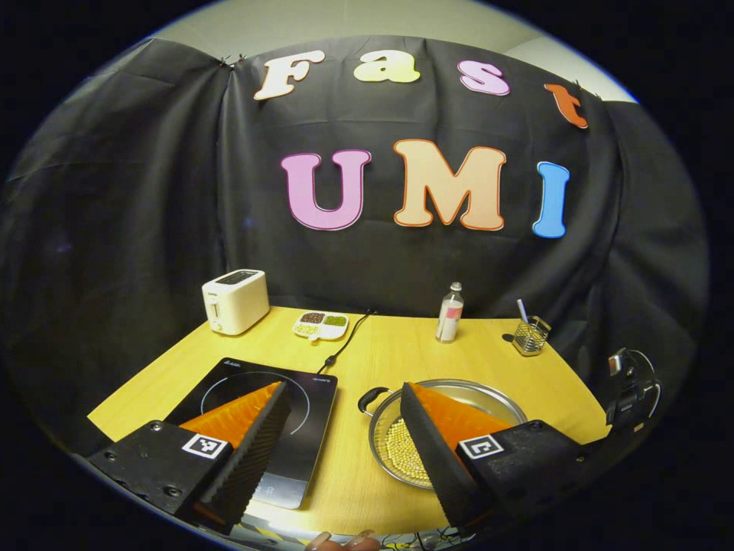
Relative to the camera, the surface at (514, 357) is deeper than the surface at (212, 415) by 469 millimetres.
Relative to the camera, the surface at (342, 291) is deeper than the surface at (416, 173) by 175 millimetres.
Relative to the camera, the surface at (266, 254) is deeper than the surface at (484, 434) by 755 millimetres.
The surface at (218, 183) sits 762 millimetres from the camera.
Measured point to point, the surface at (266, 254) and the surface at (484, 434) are 881 millimetres apart.
